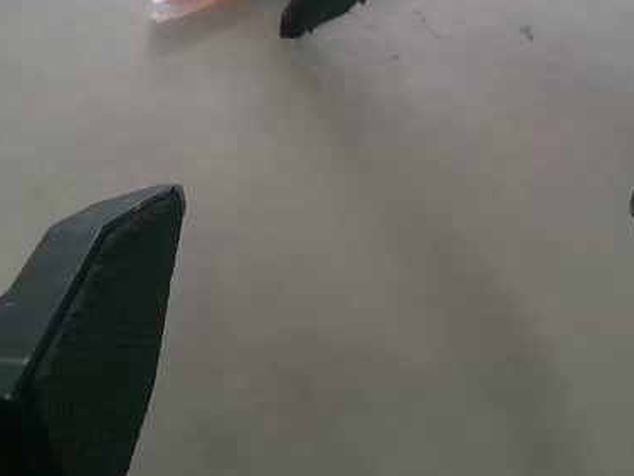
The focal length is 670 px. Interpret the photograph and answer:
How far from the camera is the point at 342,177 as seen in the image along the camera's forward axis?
18.5 centimetres

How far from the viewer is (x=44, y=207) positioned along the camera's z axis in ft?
0.577

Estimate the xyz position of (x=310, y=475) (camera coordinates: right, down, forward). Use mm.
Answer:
(-1, 45, 130)

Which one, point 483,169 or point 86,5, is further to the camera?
point 86,5

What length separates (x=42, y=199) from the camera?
6.99 inches

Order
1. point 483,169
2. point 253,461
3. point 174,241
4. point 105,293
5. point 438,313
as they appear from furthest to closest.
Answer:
point 483,169
point 438,313
point 253,461
point 174,241
point 105,293

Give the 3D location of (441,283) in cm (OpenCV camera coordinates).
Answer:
(3.1, 1.1, 16.4)

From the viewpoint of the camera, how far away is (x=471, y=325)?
0.515 feet

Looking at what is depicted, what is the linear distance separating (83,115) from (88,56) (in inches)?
1.05

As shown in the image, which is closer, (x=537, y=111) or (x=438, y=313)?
(x=438, y=313)

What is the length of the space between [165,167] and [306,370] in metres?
0.076

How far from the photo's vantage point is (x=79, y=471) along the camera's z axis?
0.067 m

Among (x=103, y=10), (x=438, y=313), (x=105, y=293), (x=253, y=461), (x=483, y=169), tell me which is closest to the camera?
(x=105, y=293)

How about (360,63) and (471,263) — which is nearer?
(471,263)

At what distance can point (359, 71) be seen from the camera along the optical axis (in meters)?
0.211

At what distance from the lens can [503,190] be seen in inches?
7.22

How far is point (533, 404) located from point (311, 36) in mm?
138

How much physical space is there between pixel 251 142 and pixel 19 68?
80 millimetres

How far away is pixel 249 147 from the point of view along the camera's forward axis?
0.626 feet

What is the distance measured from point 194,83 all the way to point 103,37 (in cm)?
3.8

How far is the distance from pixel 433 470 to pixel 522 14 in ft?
0.551

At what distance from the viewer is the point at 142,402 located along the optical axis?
0.270 ft

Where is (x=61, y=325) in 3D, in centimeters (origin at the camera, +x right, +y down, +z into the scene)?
(-2.4, 0.8, 6.4)
